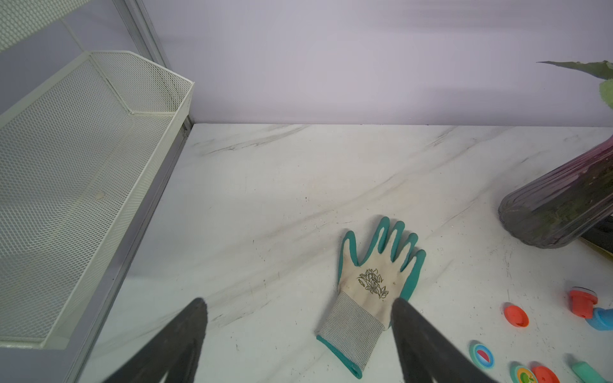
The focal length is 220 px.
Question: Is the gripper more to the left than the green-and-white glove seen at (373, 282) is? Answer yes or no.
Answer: Yes.

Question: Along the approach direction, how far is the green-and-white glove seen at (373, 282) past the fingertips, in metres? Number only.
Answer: 0.176

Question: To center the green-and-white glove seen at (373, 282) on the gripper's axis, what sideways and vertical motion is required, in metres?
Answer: 0.113 right / 0.187 down

